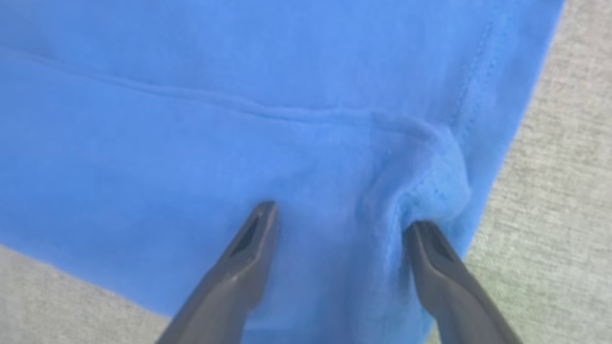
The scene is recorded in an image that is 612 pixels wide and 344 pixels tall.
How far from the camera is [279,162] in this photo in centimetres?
10.6

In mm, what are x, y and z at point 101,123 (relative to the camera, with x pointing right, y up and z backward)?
(-72, 17, -120)

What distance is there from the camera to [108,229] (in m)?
0.12

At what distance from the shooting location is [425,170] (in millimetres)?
88

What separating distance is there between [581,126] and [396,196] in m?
0.06

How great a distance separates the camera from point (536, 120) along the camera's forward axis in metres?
0.09

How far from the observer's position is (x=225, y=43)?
0.355ft

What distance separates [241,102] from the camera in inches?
4.25

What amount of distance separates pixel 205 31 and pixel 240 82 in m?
0.02

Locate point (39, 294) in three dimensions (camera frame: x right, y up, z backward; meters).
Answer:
(-0.110, -0.051, -0.139)

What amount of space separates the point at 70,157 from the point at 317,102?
0.09 meters

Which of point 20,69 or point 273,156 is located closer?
point 273,156

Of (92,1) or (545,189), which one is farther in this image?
(92,1)

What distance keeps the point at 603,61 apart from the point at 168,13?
0.435 feet

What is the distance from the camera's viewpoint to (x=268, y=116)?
106 millimetres

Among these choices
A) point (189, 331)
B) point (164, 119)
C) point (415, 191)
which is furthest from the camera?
point (164, 119)

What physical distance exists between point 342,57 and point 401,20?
0.02 metres

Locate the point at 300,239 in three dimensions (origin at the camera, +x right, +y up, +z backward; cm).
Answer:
(-0.2, -2.2, -10.5)

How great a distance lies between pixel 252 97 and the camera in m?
0.11

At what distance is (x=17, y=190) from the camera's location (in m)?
0.13

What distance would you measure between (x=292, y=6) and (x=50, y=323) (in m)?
0.16

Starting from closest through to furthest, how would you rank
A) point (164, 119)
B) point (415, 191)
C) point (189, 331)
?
point (189, 331) < point (415, 191) < point (164, 119)

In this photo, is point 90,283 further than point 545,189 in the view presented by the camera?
Yes
